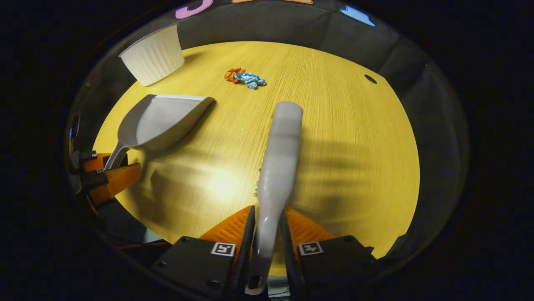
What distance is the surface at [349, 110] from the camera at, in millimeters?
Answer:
It's 202 millimeters away.
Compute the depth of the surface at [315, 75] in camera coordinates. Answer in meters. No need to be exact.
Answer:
0.23 meters from the camera.
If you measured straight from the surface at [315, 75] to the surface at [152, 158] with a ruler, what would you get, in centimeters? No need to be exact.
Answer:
Approximately 37 centimeters.
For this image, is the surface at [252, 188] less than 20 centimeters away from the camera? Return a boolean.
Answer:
true
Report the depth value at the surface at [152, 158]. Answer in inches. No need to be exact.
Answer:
The depth is 7 inches.
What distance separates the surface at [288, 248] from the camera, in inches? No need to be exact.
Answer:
3 inches.
